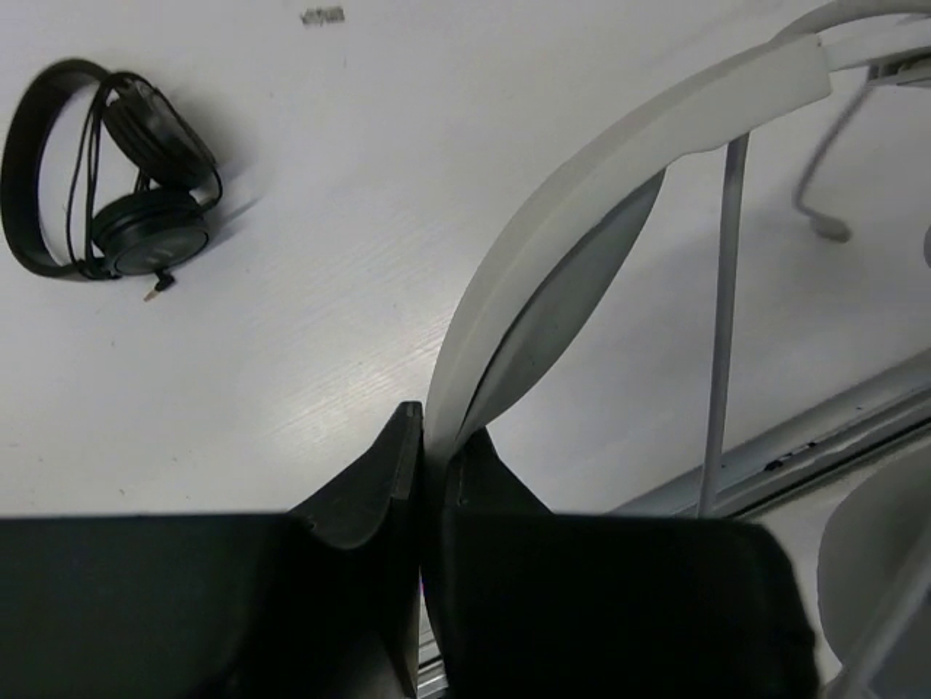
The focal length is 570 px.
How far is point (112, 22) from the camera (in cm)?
41.1
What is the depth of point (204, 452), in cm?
41.1
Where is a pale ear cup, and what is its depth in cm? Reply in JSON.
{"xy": [870, 532], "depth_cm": 17.0}
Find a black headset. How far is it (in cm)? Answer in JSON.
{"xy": [153, 229], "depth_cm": 34.9}
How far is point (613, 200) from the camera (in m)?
0.089
